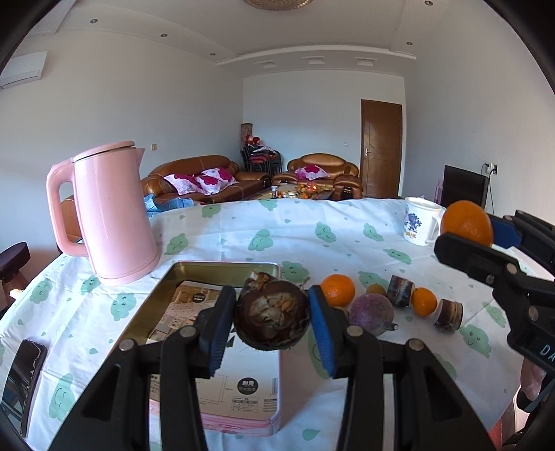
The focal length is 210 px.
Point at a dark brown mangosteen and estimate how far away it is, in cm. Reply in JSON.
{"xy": [272, 317], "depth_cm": 9.8}
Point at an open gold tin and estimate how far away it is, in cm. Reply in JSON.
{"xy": [222, 269], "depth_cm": 27.7}
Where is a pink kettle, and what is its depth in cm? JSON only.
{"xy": [114, 212], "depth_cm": 26.3}
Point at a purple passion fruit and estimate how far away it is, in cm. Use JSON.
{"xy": [371, 314], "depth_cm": 18.5}
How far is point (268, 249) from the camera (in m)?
0.404
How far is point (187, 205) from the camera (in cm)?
152.3
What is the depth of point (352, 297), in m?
0.246
